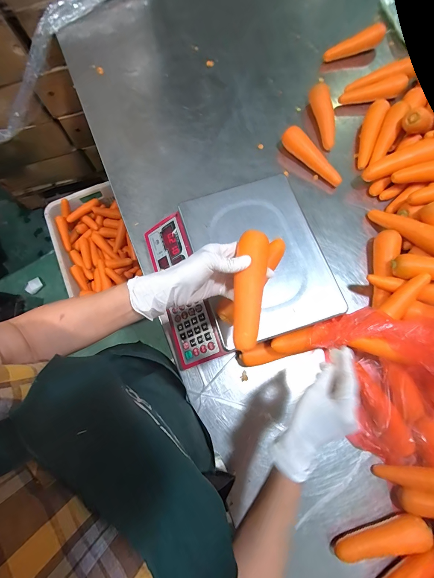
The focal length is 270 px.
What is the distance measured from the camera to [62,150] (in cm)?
123.4

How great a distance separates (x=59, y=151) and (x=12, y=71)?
0.32 m

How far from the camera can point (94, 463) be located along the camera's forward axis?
0.692ft

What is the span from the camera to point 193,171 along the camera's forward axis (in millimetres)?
663

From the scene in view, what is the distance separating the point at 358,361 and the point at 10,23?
1355 millimetres

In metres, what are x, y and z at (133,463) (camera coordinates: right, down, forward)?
(-0.073, 0.154, 0.237)

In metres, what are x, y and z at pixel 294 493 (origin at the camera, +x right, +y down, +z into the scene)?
(0.090, 0.240, 0.314)

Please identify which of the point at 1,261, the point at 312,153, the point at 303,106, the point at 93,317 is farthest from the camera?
the point at 1,261

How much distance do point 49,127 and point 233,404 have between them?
51.76 inches

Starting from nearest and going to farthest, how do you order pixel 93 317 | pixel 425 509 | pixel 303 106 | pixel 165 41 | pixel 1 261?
pixel 93 317
pixel 425 509
pixel 303 106
pixel 165 41
pixel 1 261

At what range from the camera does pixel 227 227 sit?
19.91 inches

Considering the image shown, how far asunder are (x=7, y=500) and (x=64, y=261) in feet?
3.88

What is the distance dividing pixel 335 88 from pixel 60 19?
86.0 centimetres

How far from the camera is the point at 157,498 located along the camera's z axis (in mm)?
234

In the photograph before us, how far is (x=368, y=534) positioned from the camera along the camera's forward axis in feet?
1.44

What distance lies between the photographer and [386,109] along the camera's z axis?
645mm

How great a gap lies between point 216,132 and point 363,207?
40.6 cm

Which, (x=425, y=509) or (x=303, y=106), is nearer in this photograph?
(x=425, y=509)

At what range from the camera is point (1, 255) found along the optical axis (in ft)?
4.51

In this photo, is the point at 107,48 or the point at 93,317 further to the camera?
the point at 107,48

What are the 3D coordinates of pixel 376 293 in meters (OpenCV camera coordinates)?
(0.323, 0.008, 0.545)

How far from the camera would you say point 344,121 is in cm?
70.9

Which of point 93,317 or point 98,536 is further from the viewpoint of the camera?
point 93,317
